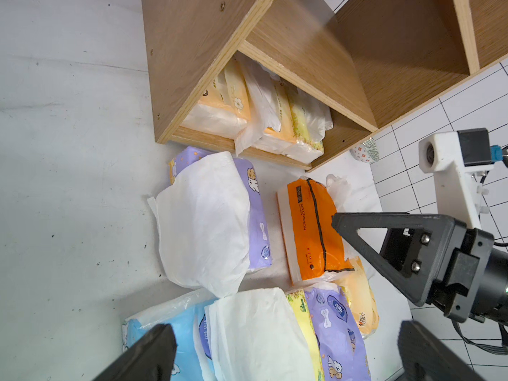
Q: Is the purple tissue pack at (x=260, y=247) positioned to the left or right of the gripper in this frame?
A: left
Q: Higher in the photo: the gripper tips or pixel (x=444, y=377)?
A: the gripper tips
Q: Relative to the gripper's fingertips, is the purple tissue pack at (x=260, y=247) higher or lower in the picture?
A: higher
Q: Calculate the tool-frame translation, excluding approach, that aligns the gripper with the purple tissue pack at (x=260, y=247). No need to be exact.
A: 0.02 m to the left and 0.09 m down
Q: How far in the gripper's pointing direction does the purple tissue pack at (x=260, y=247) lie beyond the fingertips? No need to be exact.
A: approximately 0.17 m
